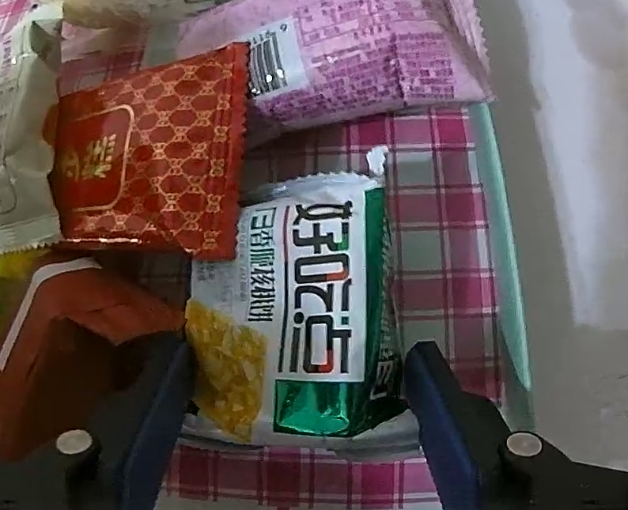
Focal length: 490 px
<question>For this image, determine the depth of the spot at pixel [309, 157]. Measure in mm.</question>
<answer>152 mm.</answer>
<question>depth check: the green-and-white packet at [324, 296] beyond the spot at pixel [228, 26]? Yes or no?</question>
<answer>No.</answer>
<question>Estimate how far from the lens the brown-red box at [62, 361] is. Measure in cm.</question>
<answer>10.5 cm.</answer>
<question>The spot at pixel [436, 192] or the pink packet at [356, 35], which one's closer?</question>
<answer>The pink packet at [356, 35].</answer>
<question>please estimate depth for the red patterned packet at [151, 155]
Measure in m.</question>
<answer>0.124 m.</answer>
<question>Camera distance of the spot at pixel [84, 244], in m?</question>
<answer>0.128 m.</answer>
